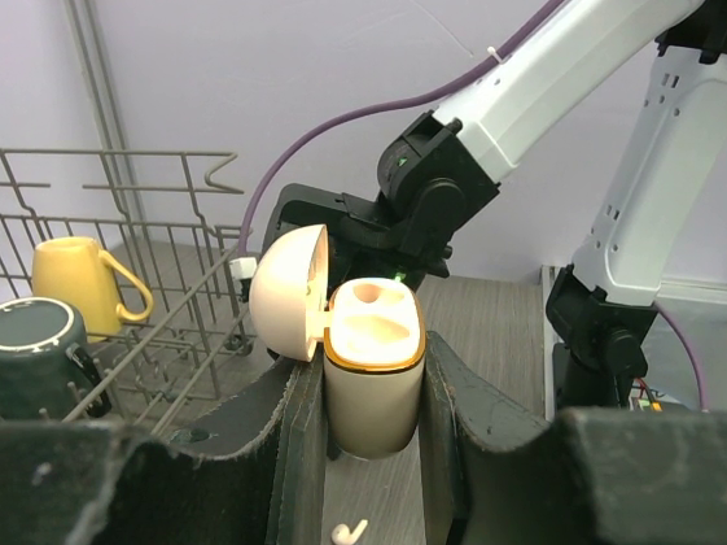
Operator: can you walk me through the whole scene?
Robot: dark gripper fingers are holding a small open white case with a gold-orange rim in front of the camera. on the left, a wire rack holds a yellow mug and a dark green one. behind them are white and black robot arms with purple cables, a grey wood-look surface and a pale wall.
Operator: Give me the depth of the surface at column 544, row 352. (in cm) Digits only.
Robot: 59.4
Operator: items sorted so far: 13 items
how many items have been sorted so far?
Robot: 13 items have been sorted so far.
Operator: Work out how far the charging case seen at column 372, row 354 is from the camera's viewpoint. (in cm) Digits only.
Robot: 10.5
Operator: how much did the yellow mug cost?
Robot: can't tell from the photo
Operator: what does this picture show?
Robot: a gripper holding up an open white case, with mugs in a wire rack and robot arms in the background.
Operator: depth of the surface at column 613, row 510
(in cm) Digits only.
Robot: 3.0
